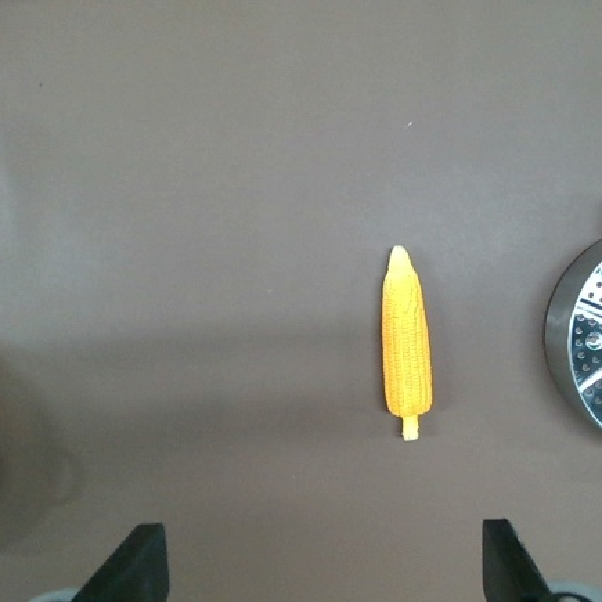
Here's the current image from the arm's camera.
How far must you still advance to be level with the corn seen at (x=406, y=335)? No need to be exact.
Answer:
39 cm ahead.
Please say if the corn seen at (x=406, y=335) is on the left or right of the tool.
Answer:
The answer is right.
